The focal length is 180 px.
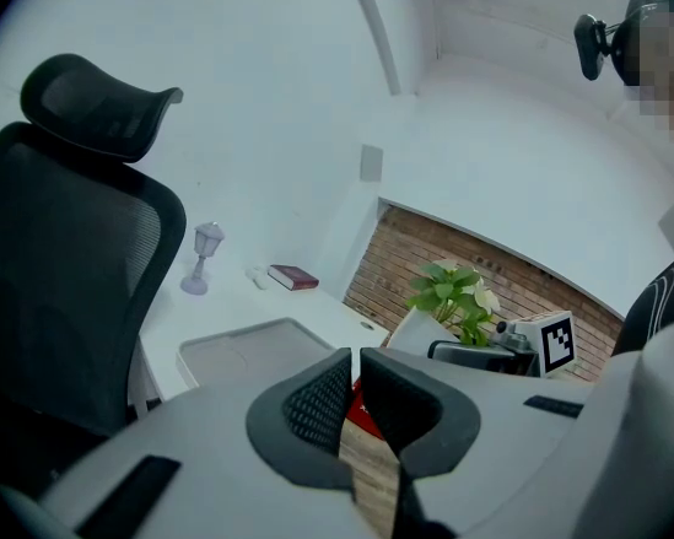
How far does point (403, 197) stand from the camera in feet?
3.423

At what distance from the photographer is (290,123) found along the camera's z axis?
56.7 centimetres

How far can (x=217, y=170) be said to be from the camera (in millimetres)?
472

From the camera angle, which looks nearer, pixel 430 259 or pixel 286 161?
pixel 286 161

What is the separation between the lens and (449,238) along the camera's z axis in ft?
3.418

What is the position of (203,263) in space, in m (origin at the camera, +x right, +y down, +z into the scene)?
(-0.353, -0.013, 0.436)

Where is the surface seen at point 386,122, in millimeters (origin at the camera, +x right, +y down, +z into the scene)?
(314, -987, 1000)

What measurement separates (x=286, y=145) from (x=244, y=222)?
33.2 centimetres

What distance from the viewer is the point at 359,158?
3.255ft

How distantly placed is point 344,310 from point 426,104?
151.2 centimetres

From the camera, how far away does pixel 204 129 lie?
0.375 meters

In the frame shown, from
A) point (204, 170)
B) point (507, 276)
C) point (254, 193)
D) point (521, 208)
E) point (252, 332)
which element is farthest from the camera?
point (507, 276)

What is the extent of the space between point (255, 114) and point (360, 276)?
107.8 cm

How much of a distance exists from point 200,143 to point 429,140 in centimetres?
124.1

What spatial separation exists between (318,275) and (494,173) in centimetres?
126.8

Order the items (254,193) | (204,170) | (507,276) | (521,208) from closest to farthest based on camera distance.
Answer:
(204,170) → (254,193) → (521,208) → (507,276)

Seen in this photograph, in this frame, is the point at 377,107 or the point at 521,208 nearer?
the point at 521,208

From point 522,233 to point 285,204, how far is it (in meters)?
1.252

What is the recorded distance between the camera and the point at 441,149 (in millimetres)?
932

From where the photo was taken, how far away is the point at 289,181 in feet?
2.332

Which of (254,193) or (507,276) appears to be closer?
(254,193)

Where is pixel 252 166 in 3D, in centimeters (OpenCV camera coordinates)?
(-29.5, -34.8, 55.5)

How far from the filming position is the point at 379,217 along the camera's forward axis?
4.085 feet
